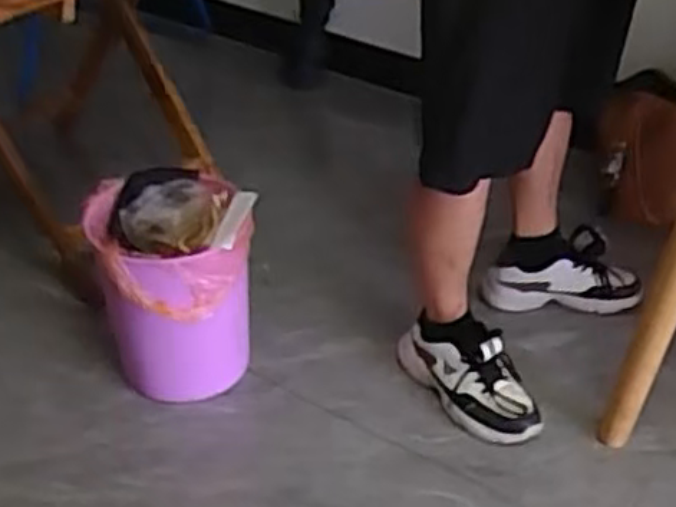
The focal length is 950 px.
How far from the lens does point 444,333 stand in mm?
1360

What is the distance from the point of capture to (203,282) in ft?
4.036

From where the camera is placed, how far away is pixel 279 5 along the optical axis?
86.61 inches

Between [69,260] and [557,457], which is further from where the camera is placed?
[69,260]

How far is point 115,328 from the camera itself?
4.724 feet

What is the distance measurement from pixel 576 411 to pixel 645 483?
143mm

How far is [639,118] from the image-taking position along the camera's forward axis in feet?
5.490

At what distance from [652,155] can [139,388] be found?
0.961 meters

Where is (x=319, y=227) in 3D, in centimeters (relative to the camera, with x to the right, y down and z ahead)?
(-3.2, -4.3, 174.8)

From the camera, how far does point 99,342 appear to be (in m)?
1.460

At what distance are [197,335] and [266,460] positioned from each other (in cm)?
21.7

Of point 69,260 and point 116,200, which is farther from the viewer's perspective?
point 69,260

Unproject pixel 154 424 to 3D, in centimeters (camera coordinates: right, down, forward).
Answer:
(-25.9, 24.3, 133.5)

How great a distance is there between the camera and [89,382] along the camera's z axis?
140.2 cm

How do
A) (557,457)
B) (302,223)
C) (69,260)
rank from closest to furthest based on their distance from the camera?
(557,457), (69,260), (302,223)

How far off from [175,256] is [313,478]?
13.59 inches

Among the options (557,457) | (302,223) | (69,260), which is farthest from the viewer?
(302,223)

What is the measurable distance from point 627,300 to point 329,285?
0.489 m

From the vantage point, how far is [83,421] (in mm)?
1351

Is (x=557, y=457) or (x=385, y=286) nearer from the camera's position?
(x=557, y=457)

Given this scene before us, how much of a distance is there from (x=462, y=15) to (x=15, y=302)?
2.762ft

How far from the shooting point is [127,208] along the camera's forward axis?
4.274ft

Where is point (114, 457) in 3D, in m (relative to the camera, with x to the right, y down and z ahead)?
(-0.308, 0.283, 1.298)
